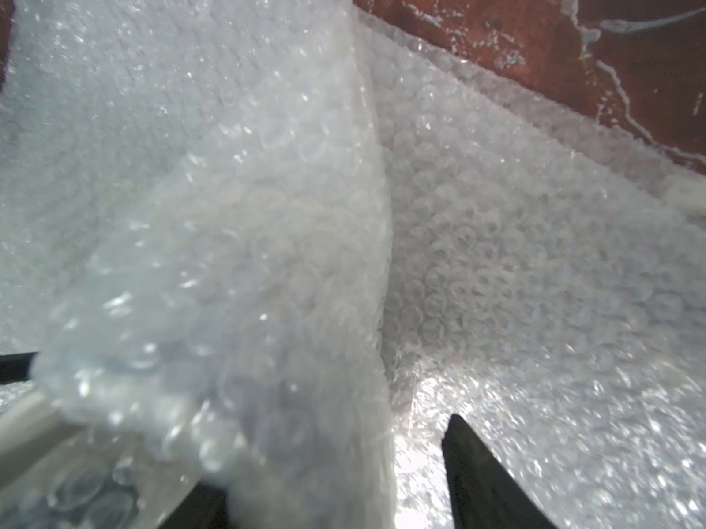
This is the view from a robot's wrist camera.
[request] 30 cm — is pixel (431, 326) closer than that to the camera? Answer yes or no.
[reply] yes
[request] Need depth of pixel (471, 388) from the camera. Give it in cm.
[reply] Roughly 13.5 cm from the viewpoint.
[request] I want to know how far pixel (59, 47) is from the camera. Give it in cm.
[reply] 13.6 cm, roughly.
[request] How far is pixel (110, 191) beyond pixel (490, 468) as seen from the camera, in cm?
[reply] My estimate is 7.1 cm.
